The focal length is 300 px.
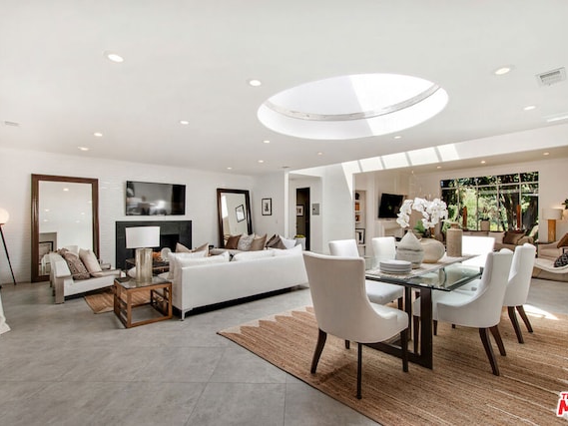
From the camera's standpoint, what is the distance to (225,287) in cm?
386

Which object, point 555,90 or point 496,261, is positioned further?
point 555,90

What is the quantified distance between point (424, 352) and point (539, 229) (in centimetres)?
847

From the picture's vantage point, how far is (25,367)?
8.07 feet

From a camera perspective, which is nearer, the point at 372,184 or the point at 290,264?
the point at 290,264

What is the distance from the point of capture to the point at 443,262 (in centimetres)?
313

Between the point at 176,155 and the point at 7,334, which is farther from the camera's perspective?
the point at 176,155

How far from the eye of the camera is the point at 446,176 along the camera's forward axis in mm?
10180

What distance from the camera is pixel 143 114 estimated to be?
350cm

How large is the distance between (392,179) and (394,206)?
39.4 inches

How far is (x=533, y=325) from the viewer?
3260 millimetres

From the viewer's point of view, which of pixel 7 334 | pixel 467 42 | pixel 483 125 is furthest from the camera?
pixel 483 125

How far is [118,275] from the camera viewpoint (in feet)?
15.9

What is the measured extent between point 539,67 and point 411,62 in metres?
1.09

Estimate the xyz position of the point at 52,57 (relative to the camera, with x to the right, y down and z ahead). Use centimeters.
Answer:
(-176, -118, 226)

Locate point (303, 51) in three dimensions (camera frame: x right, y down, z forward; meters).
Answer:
(0.15, -1.19, 2.17)

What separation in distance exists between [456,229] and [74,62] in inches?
162

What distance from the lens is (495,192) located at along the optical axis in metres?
9.42

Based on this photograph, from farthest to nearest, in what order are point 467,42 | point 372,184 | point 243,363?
point 372,184 > point 243,363 > point 467,42

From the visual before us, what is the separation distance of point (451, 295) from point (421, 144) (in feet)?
9.86

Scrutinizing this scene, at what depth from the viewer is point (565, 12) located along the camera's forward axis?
1763 millimetres

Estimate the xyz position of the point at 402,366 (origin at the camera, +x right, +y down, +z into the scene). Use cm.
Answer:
(96, 124, 239)

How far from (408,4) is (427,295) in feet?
6.71
